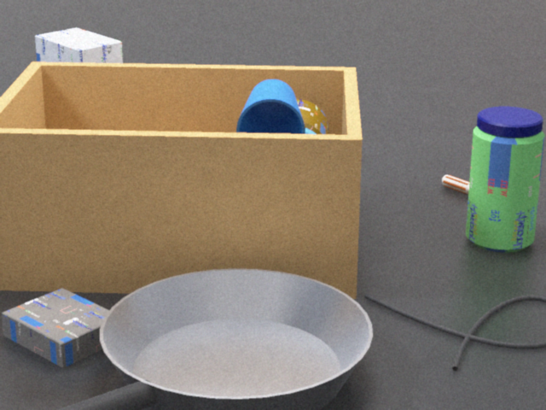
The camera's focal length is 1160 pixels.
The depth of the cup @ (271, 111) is 126.6 centimetres.
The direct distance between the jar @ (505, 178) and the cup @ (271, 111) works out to 26.2 centimetres.
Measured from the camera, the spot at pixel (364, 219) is 137.0 centimetres away.
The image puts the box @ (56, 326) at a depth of 106.4 centimetres.
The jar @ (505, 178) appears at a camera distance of 124.6 centimetres.
